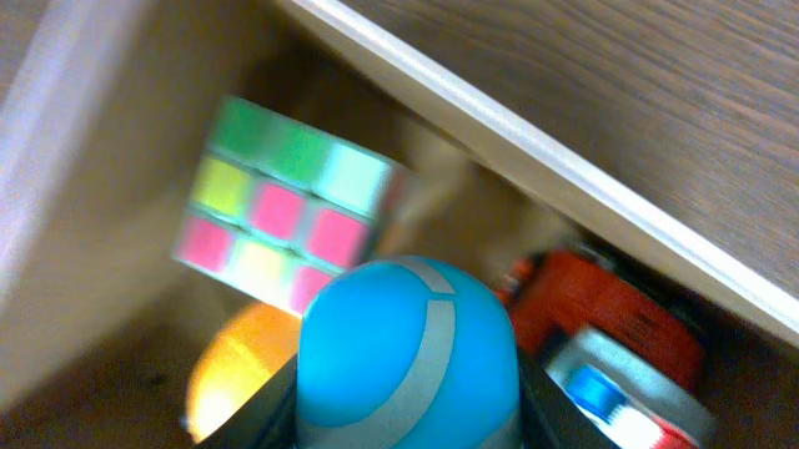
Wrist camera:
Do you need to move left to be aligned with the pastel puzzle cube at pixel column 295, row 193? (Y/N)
Y
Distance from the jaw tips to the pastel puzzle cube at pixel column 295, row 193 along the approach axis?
4.7 centimeters from the fingertips.
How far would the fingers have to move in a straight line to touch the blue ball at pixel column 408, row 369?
Something like 2.7 centimeters.
